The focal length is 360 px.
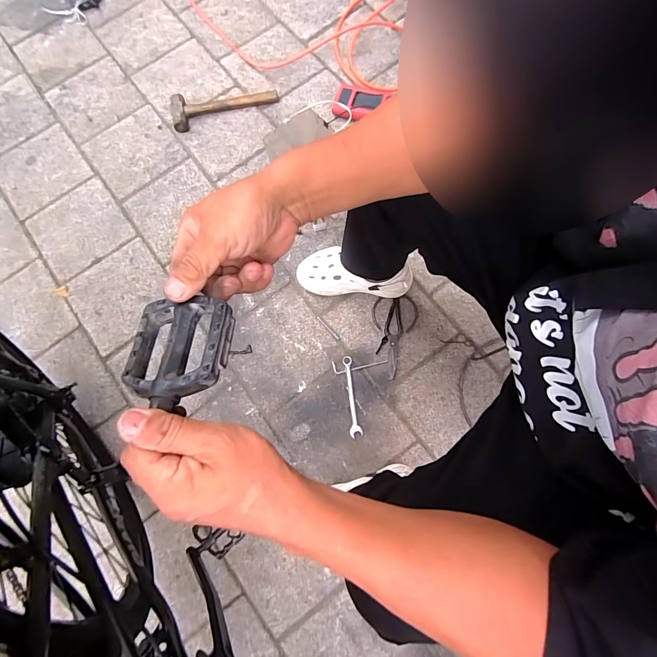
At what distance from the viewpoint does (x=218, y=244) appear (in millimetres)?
301

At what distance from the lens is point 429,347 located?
0.889 metres

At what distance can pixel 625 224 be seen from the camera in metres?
0.277

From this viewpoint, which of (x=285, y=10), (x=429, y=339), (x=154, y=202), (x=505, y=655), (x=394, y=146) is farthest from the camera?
(x=285, y=10)

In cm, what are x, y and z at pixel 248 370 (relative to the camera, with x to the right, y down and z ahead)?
(-19.8, 10.5, 90.3)

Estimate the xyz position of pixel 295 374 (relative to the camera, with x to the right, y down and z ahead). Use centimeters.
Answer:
(-8.2, 11.4, 89.3)

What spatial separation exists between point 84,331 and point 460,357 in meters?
0.952

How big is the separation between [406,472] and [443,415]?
16.9 cm

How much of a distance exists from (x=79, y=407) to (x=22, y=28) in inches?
49.30

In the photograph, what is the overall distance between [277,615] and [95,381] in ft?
2.228

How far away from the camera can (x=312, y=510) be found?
262 millimetres

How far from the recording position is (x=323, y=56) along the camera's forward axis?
1104mm

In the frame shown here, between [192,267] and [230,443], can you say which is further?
[192,267]

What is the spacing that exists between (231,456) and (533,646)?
22.6cm

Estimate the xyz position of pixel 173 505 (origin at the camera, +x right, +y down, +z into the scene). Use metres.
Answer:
(-0.103, 0.118, 0.243)

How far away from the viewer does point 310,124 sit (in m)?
0.843

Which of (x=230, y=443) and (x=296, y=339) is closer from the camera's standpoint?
(x=230, y=443)

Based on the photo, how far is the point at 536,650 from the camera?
0.742 feet

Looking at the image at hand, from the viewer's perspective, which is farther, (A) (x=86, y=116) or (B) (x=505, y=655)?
(A) (x=86, y=116)

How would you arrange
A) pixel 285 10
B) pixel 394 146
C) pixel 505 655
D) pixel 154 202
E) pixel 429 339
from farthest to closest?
pixel 285 10 > pixel 154 202 > pixel 429 339 > pixel 394 146 > pixel 505 655

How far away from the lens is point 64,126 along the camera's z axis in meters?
1.095

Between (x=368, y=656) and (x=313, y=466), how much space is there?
1.260 ft

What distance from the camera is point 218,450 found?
0.255 metres
